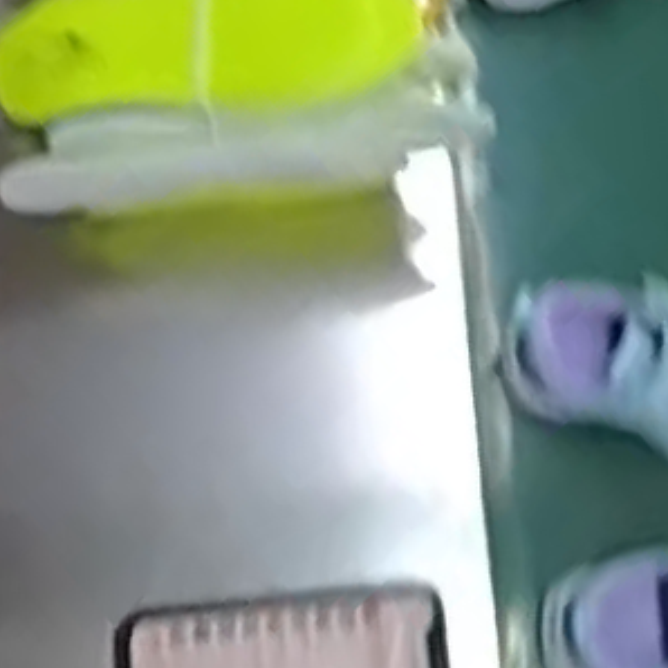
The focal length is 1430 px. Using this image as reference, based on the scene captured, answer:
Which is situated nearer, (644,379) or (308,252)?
(644,379)

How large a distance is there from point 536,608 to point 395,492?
0.756 metres

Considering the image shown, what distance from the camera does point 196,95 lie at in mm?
600

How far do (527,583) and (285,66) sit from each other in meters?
0.294

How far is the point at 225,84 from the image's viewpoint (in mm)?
600

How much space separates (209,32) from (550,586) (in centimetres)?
31.6

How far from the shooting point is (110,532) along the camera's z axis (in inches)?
58.60

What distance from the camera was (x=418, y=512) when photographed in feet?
4.790

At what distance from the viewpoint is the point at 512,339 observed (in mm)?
717

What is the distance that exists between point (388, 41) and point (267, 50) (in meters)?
0.051

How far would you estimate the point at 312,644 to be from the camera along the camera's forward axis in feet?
2.212

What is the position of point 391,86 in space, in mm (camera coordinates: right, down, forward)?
(24, -104, 593)

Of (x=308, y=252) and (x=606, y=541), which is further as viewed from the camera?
(x=308, y=252)

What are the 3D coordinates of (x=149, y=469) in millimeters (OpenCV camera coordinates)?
(-191, 140, 1507)

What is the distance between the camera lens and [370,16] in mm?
599

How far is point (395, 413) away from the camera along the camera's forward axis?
1501 mm

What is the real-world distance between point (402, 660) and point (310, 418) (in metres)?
0.835

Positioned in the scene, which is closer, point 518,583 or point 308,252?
point 518,583

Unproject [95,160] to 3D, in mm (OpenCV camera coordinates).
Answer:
(-105, -77, 630)

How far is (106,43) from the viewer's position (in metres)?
0.612

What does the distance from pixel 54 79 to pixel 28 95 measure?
1.4 centimetres
